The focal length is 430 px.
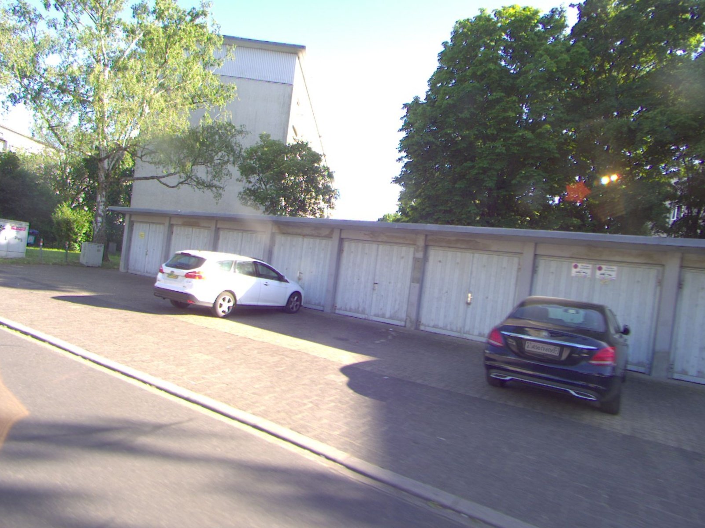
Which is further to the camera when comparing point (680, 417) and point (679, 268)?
point (679, 268)

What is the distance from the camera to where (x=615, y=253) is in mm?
9609

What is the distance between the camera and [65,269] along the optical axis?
58.3 feet

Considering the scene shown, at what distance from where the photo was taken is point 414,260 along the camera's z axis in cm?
1224

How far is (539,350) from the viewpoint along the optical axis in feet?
18.5

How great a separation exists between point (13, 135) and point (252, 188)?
220 ft

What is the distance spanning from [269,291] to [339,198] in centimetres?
1287

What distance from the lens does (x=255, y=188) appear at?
1033 inches

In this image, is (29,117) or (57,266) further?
(57,266)

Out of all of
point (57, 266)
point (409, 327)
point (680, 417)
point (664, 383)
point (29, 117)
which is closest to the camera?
point (680, 417)

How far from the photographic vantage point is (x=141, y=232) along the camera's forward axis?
19.2m

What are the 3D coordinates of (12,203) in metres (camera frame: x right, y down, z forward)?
(-26.63, -4.57, 34.32)

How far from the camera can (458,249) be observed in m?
11.6

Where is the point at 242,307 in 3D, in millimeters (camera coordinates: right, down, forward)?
(-2753, 1060, 10845)

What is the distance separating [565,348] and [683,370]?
5.48 meters

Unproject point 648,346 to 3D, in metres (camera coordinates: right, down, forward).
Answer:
(6.36, 1.69, 9.26)

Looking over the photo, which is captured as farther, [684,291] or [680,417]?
[684,291]

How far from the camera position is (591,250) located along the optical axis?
9876 mm

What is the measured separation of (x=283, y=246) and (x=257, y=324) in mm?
4976

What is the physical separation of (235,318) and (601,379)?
26.6 ft

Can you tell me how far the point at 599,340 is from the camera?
5383mm

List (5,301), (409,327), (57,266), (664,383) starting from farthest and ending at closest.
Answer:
(57,266) → (409,327) → (5,301) → (664,383)

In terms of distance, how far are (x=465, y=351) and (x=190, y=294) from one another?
6317mm
